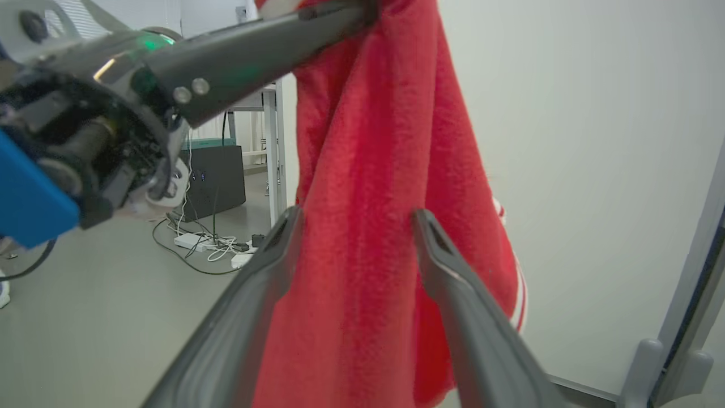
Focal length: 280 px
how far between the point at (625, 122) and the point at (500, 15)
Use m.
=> 0.310 meters
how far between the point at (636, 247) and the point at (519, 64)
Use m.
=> 0.429 meters
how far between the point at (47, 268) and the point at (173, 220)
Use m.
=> 0.652 meters
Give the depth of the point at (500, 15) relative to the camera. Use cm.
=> 53.7 centimeters
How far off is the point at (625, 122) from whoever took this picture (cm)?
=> 48.6 centimeters
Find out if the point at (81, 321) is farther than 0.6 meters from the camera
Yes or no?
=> Yes
